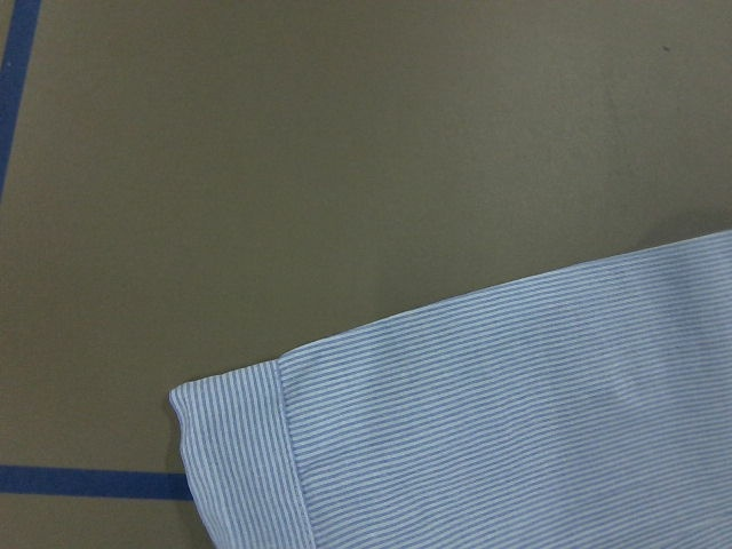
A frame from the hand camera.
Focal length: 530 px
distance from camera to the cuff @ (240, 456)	0.21 meters
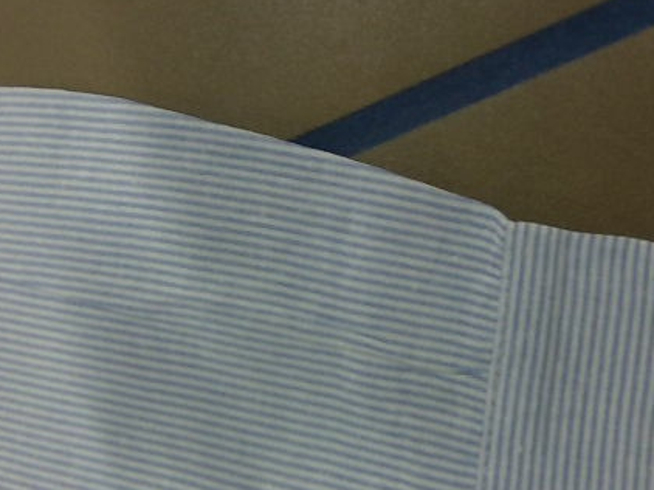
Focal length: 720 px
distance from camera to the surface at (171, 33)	0.19 meters
